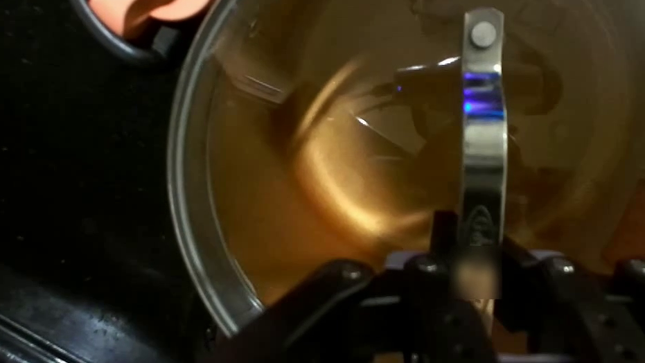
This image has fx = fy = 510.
For this image, determine the depth of the point at (34, 299). Answer in cm. Roughly is fine. Tell me briefly.
Answer: The camera is 45 cm from the point at (34, 299).
How far from the camera would you say the point at (156, 77) is in cm? Roughly is fine. Tell me briefly.
Answer: It's roughly 37 cm from the lens.
The point at (156, 77) to the point at (5, 267), how far in cm? Roughly is fine. Tell me briefly.
Answer: Best guess: 22 cm.
Hey, which is nearer the camera, the point at (141, 109) or the point at (12, 300)? Tell me briefly.
Answer: Should be the point at (141, 109).
What's the distance to the point at (152, 82) from the camera position in cm? Roughly is fine. Tell me briefly.
Answer: About 37 cm.
Depth reading at the point at (5, 267) in cm? Roughly is fine. Tell me briefly.
Answer: About 45 cm.
Taking depth into account, what's the distance between the point at (141, 109) and the point at (34, 299) in cm? Roughly is fine. Tell me briefly.
Answer: Somewhere around 20 cm.
